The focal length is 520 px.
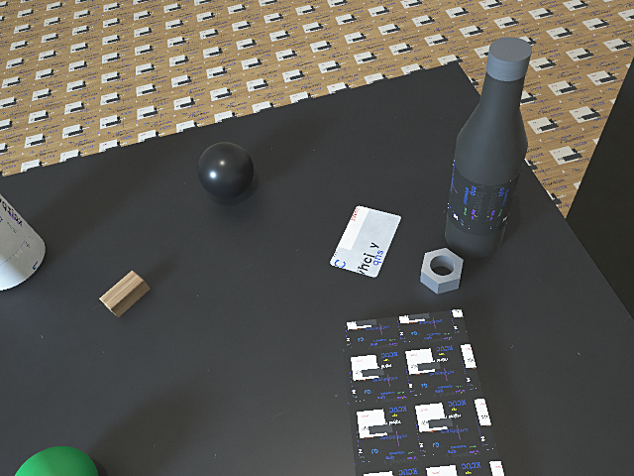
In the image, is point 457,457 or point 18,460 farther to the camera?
point 18,460

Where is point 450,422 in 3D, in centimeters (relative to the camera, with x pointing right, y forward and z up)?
(11.2, 44.0, -15.6)

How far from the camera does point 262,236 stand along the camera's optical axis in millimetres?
602

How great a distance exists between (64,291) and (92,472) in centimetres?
23.0

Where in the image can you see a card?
(366, 241)

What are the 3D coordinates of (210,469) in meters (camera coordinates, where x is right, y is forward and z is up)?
(-0.093, 0.457, -0.203)

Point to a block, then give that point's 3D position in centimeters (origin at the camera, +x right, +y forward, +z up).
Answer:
(125, 294), at (-20.3, 55.2, -5.9)

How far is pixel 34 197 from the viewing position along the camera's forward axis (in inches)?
27.02

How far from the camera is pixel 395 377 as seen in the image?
1.537ft

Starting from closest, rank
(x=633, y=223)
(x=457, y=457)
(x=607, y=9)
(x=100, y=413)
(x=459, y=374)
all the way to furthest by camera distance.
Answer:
(x=457, y=457) < (x=459, y=374) < (x=100, y=413) < (x=633, y=223) < (x=607, y=9)

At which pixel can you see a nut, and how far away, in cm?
(441, 261), 54.2 cm

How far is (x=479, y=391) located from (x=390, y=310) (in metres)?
0.116

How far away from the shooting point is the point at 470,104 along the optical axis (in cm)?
69.0

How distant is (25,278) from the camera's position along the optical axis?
59.8cm

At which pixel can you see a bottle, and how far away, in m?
(489, 155), 0.435 m

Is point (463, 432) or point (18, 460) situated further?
point (18, 460)

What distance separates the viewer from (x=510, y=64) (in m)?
0.377

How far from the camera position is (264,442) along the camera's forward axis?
1.525ft

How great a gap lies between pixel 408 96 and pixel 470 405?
429 millimetres

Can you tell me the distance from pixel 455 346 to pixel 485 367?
0.114 ft

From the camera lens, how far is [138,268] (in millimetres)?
597
